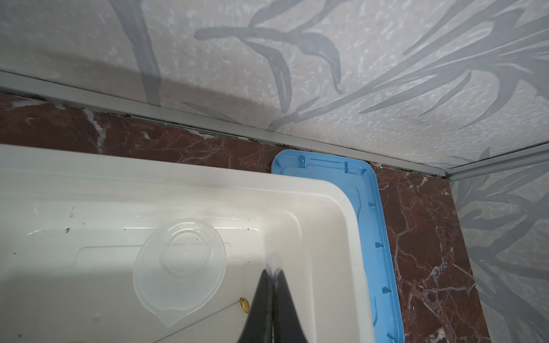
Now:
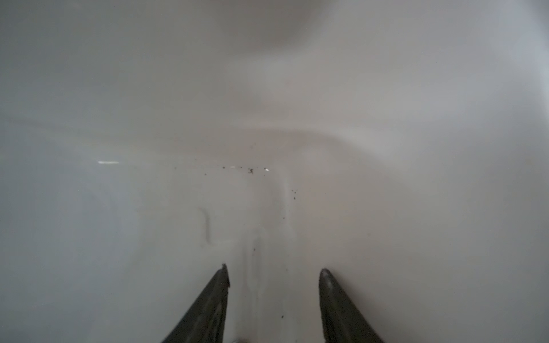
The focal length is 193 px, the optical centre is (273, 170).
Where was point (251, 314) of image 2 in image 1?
[250, 281]
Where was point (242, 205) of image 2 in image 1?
[248, 237]
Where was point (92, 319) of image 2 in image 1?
[201, 271]
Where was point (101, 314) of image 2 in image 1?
[203, 270]
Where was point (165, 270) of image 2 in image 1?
[221, 259]
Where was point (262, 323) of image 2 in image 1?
[255, 286]
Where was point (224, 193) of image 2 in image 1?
[241, 232]
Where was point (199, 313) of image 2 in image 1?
on the gripper
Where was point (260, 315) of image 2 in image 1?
[254, 282]
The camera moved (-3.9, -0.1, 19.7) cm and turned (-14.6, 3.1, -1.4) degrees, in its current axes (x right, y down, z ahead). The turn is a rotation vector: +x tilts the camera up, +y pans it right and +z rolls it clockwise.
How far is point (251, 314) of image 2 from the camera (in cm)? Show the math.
Match in image 1: (250, 281)
Lens distortion: small, but non-square pixels can throw off triangulation
Estimated depth ≈ 10.7 cm
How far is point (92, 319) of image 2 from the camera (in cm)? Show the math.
Match in image 1: (201, 271)
Lens distortion: small, but non-square pixels can throw off triangulation
Estimated depth ≈ 7.8 cm
